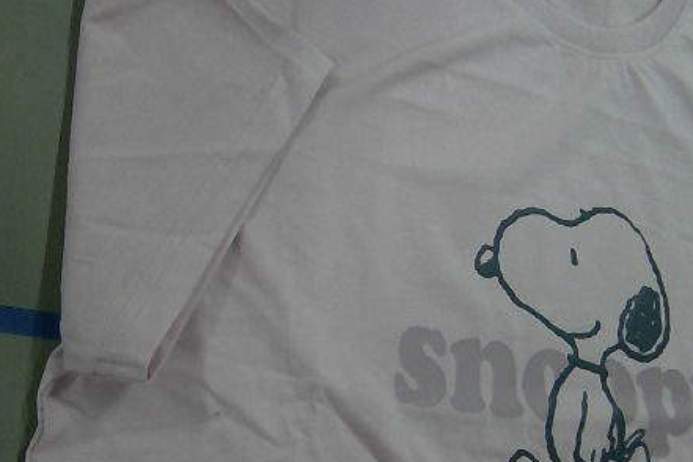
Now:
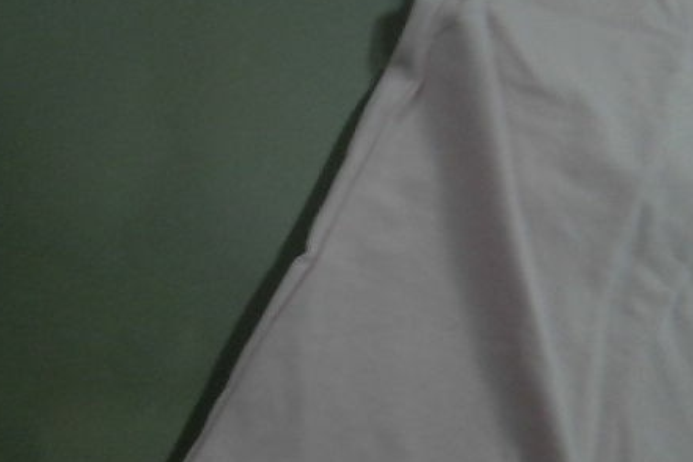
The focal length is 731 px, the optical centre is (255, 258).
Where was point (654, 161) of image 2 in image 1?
out of view
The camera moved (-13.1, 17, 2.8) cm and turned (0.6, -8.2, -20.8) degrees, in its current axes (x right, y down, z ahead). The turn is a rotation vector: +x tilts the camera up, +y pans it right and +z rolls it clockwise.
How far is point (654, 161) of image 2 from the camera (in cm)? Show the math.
Match in image 1: out of view, so can't triangulate
Depth ≈ 25.1 cm
